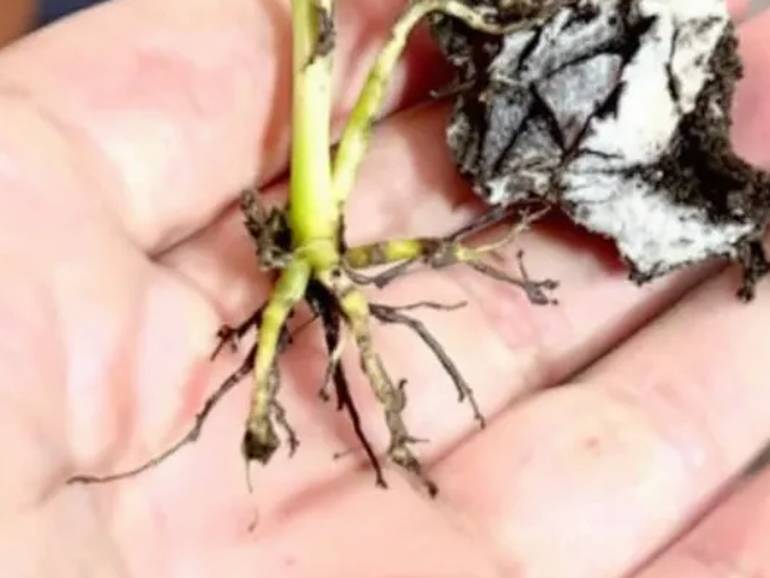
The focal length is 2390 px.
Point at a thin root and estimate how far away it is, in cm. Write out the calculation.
Pixel: (190, 434)
Opposite edges: (72, 484), (256, 352)
Size in the image = √((256 − 72)² + (484 − 352)²) = 226 px
Physical size ≈ 2.3 cm
Depth = focal length × physical size / size in the image = 2390 × 2.3 / 226 = 24.3 cm
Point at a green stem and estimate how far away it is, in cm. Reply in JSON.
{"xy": [315, 62], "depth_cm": 25.4}
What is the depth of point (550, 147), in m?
0.26
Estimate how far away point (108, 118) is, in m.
0.26
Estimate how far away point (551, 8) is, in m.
0.26
